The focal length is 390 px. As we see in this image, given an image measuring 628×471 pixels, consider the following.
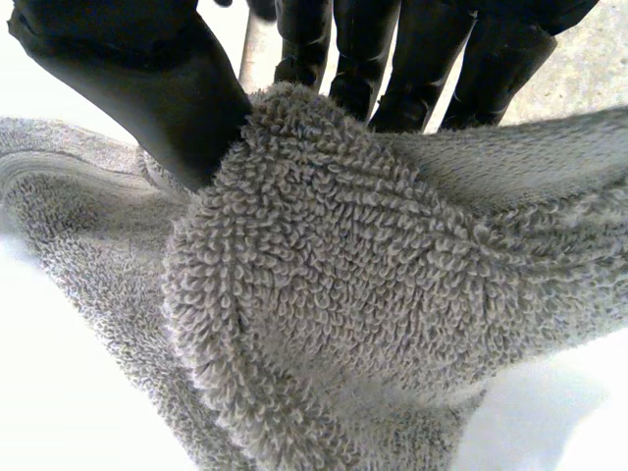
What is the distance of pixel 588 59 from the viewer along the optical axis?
1.657 ft

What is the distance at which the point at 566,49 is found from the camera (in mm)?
518

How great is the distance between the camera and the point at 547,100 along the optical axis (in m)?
0.541

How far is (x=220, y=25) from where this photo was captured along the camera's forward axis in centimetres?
87.4

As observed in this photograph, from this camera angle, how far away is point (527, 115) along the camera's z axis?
21.98 inches

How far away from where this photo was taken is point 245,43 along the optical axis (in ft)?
2.998
